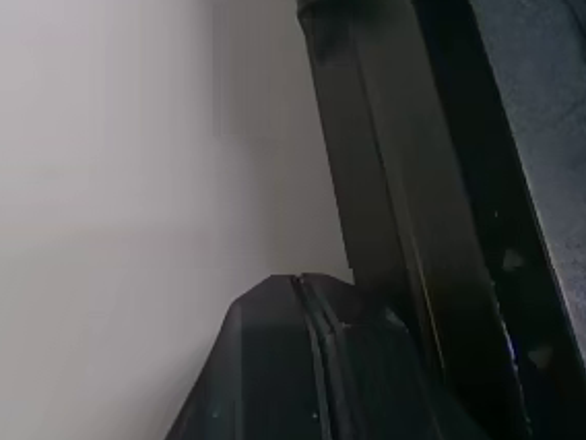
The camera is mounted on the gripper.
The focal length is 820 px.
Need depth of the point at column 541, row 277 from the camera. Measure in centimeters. 7.5 centimeters
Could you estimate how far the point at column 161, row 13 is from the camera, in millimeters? 120 millimeters
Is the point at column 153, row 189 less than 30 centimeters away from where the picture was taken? yes
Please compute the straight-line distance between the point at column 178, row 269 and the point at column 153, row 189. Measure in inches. 0.5 inches
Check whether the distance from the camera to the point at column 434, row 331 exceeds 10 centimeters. no
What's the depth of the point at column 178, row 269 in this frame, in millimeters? 102 millimeters
